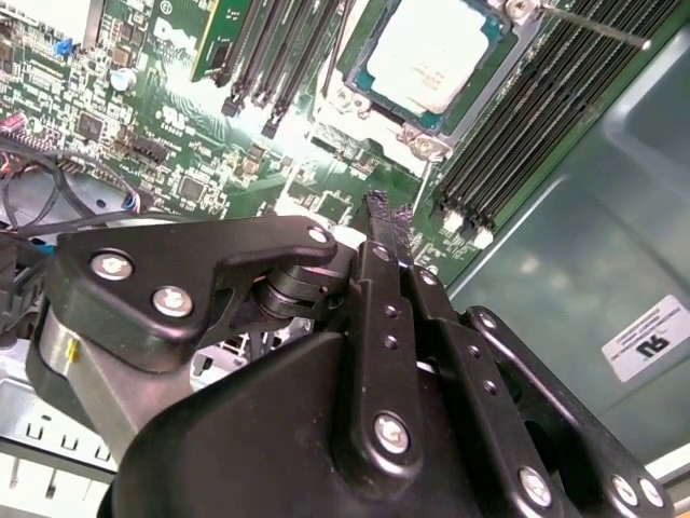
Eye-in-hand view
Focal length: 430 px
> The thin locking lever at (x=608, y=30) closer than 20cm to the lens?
Yes
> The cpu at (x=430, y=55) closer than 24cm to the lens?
Yes
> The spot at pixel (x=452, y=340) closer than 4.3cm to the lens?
No
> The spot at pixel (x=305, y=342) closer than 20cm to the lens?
Yes
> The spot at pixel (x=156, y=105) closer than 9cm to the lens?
No
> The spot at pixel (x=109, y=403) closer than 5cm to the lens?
No
